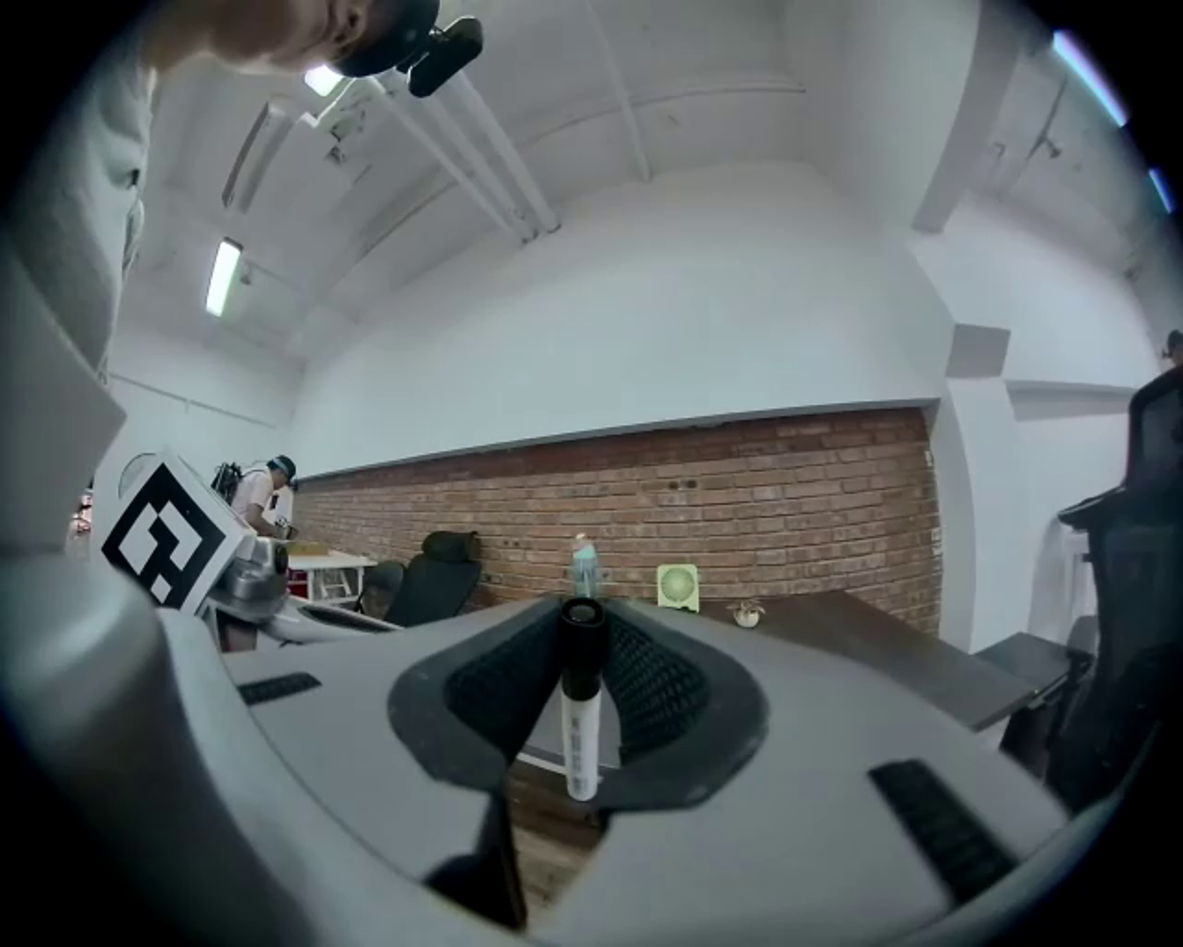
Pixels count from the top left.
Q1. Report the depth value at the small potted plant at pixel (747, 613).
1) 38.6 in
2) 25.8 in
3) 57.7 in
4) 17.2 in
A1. 2

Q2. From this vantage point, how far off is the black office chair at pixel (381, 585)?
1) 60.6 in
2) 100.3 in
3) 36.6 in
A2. 1

